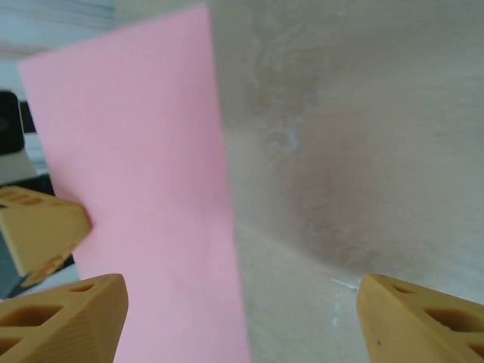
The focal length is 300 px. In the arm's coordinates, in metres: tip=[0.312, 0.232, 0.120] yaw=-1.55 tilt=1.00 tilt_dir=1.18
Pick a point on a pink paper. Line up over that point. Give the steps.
Pink paper: at (123, 101)
Going straight down, the gripper lands at: (415, 228)
Gap right in the picture ≈ -0.064 m
Gap up in the picture ≈ 0.062 m
Picture right, in the arm's axes = (cos(yaw), sin(yaw)) = (cos(-1.55), sin(-1.55)) = (0.021, -1.000)
Picture up, in the arm's axes = (-sin(yaw), cos(yaw)) = (1.000, 0.021)
Move = gap right × picture right + gap up × picture up = -0.064 × (0.021, -1.000) + 0.062 × (1.000, 0.021) = (0.061, 0.065) m
Goal = tip + move = (0.312, 0.232) + (0.061, 0.065) = (0.373, 0.297) m
Length of the move = √(0.061² + 0.065²) = 0.089 m
Lined up before the move (within 0.02 m)? 0.089 ≥ 0.02, so no
